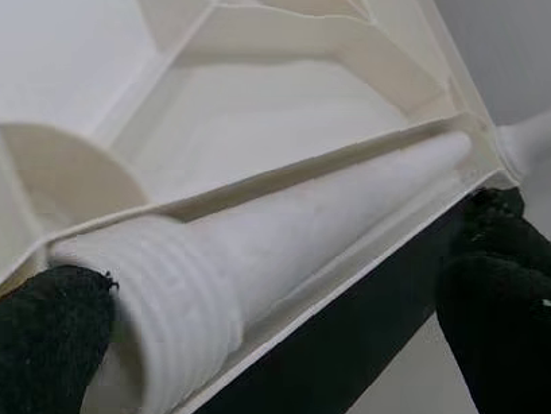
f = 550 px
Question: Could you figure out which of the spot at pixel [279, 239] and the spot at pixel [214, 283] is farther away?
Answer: the spot at pixel [279, 239]

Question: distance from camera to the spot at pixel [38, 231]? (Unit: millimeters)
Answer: 106 mm

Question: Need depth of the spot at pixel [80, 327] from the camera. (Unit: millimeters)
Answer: 83 mm

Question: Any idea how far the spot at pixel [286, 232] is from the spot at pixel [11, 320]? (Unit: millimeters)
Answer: 88 mm

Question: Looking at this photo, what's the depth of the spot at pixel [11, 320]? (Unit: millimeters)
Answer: 69 mm

